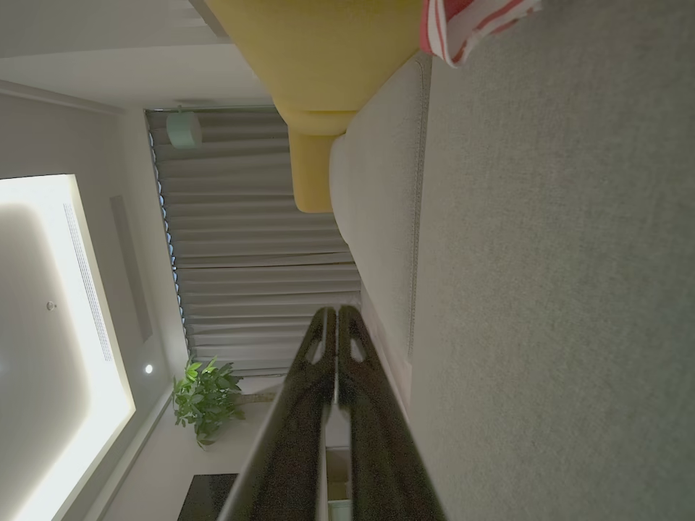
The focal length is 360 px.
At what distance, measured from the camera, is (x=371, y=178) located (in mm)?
801

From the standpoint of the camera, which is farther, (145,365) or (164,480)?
(145,365)

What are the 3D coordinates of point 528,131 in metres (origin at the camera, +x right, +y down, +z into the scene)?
(0.092, -0.065, 0.189)

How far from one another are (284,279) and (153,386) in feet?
6.02

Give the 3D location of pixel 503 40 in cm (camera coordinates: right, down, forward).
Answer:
(8.8, -12.5, 21.3)

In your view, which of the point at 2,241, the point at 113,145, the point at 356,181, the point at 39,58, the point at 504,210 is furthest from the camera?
the point at 113,145

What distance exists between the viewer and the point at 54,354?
251.4 cm

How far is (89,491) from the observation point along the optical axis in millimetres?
2506

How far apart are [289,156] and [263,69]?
2832mm

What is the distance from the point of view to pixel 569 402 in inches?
6.28

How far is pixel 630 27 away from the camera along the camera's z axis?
13.1 centimetres

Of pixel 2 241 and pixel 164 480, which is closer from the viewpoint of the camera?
pixel 2 241

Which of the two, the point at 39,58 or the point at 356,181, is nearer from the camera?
the point at 356,181

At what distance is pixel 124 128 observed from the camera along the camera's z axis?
10.991 feet

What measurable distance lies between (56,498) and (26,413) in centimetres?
67.8

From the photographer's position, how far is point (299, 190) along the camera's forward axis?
9.873 feet

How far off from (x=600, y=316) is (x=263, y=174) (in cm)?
370.7

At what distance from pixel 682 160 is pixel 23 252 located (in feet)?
10.35

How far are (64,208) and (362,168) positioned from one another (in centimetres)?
281.6

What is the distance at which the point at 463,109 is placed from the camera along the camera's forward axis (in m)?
0.27

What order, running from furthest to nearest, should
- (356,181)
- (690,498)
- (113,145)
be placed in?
(113,145), (356,181), (690,498)

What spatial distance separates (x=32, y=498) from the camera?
2159mm

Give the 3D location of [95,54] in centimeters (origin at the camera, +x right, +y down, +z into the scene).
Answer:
(-115.7, -94.7, 163.0)
